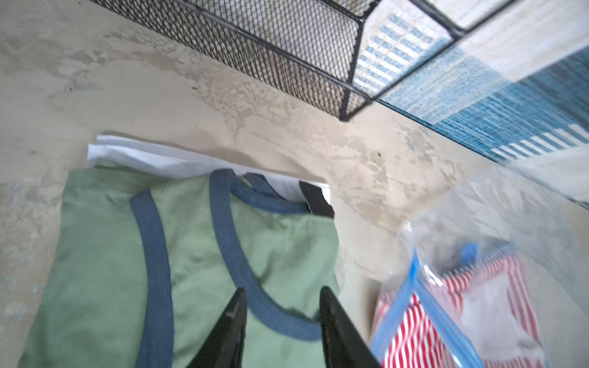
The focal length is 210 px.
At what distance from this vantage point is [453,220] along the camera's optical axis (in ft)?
1.101

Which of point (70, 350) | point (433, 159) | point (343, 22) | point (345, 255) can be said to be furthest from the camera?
point (433, 159)

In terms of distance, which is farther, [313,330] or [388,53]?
[388,53]

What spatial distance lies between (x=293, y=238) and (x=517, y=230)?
1.545 ft

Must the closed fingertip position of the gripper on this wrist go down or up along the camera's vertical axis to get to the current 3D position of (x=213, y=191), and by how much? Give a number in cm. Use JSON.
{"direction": "up", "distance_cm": 4.1}

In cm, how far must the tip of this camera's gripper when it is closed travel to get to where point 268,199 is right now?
10.8

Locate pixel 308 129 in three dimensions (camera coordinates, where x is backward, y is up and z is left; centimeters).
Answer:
(-27.9, 6.3, -3.2)

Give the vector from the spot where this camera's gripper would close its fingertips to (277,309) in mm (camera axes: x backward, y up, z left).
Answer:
(-81, -55, 6)

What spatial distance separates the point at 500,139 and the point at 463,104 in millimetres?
129

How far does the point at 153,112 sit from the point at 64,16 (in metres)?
0.125

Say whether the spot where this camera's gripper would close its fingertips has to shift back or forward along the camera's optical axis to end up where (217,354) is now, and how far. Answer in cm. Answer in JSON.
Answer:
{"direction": "back", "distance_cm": 4.0}

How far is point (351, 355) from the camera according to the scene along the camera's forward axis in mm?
61

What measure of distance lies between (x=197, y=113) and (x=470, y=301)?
1.466ft

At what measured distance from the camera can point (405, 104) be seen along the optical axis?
13.33 inches

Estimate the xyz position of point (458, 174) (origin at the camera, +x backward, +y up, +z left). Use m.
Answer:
(-0.360, 0.007, -0.304)

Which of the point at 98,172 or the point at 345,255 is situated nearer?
the point at 98,172

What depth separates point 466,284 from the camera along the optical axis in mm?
294

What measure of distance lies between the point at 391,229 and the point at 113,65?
0.386 m

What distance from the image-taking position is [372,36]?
0.255 meters

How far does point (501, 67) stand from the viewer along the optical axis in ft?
0.840

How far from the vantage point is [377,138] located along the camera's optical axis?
317 millimetres

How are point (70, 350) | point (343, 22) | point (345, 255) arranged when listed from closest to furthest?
point (70, 350)
point (343, 22)
point (345, 255)

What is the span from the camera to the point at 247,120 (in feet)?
0.831

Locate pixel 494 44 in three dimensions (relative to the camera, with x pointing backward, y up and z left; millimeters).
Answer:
(-236, 144, -242)

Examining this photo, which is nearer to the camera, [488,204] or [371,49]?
[371,49]

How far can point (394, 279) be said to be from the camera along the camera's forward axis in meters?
0.278

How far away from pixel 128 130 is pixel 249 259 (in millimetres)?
173
